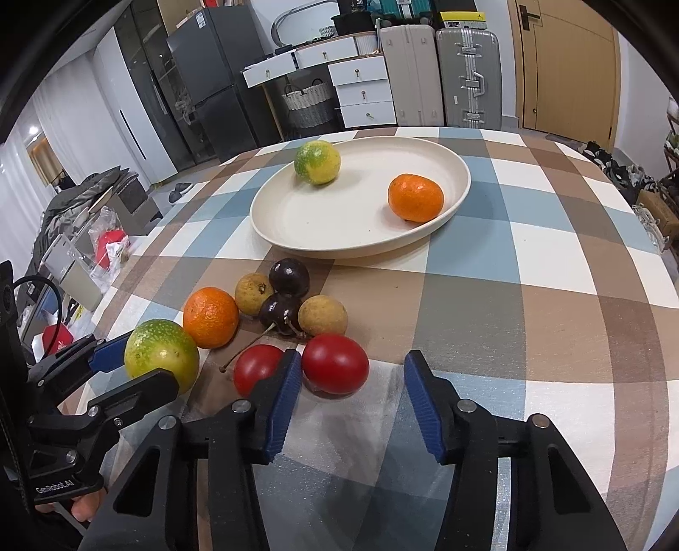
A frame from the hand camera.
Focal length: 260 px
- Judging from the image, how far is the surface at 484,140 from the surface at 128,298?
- 48.1 cm
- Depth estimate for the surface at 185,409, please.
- 12.9 cm
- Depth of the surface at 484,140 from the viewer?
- 25.7 cm
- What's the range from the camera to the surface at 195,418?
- 12.5 cm
